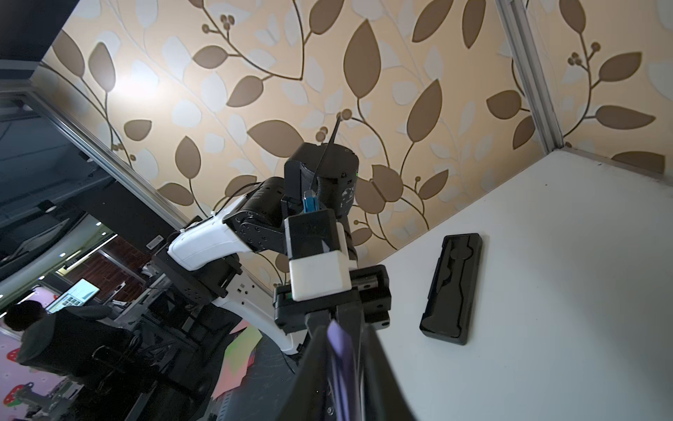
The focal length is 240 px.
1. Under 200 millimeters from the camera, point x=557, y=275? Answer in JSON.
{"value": false}
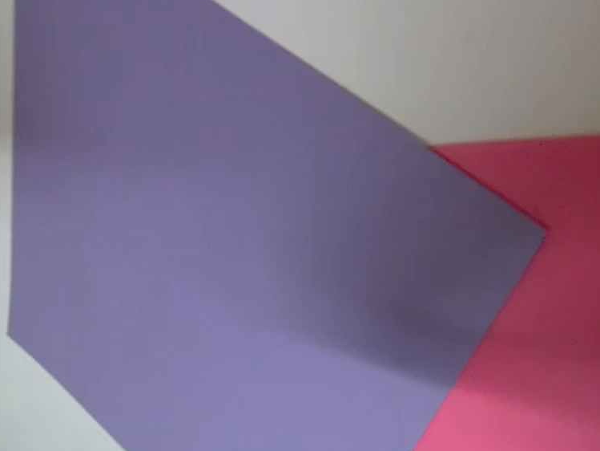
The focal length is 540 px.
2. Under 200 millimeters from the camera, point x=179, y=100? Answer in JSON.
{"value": true}
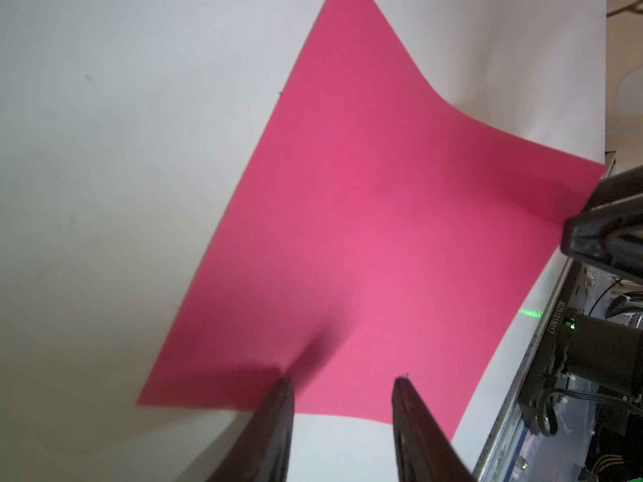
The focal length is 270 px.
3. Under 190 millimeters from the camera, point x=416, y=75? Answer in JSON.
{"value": true}
